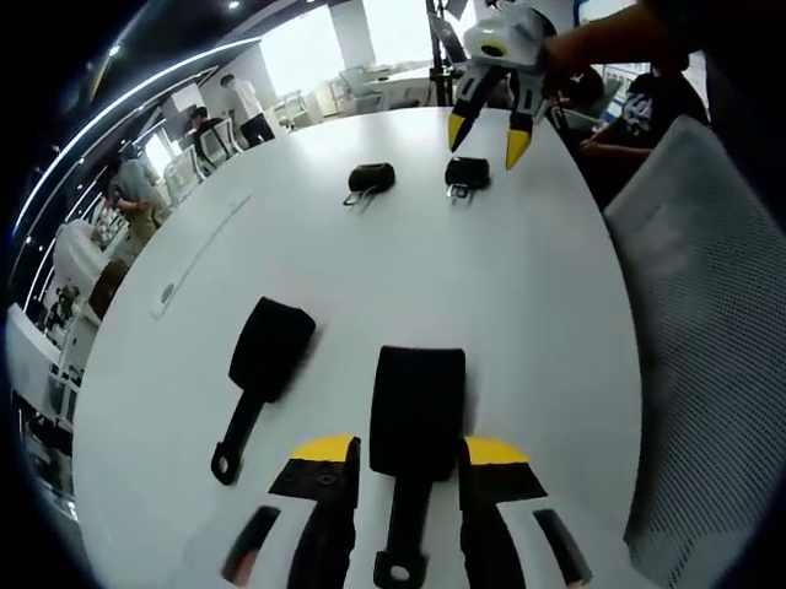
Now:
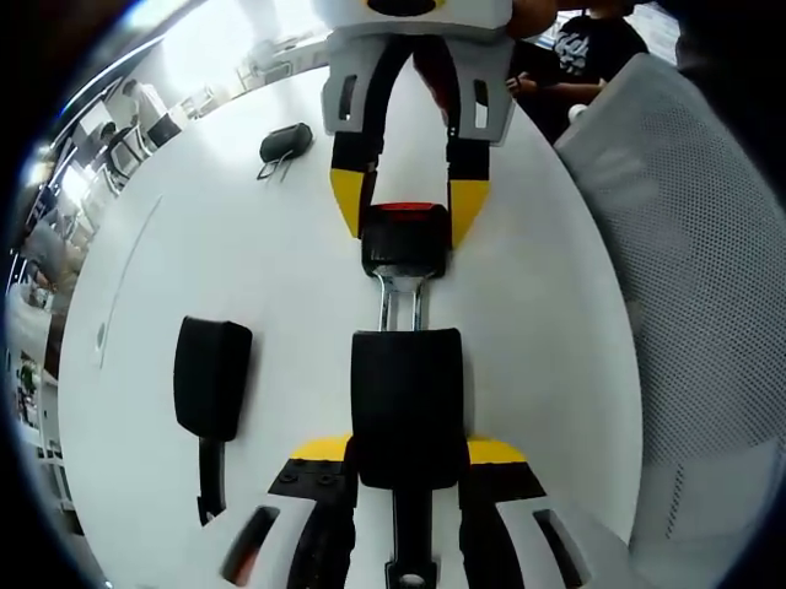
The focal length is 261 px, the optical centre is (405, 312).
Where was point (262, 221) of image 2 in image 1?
[341, 240]
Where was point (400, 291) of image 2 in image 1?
moved
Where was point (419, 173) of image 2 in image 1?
[478, 225]
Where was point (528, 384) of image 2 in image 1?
[531, 415]
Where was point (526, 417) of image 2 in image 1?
[523, 443]
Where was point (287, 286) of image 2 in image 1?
[353, 296]
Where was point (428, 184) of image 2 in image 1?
[483, 235]
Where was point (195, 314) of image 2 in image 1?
[271, 297]
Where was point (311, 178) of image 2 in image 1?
[388, 213]
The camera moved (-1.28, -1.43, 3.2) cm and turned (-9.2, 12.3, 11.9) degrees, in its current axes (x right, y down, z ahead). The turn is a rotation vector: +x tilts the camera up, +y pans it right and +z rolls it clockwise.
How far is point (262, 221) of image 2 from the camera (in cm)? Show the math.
Same point in image 1: (341, 240)
Lens distortion: too large to triangulate
Depth by eye ≈ 17.9 cm
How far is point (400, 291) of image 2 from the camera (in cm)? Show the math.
Same point in image 1: it moved, so can't triangulate
Depth by eye ≈ 14.8 cm
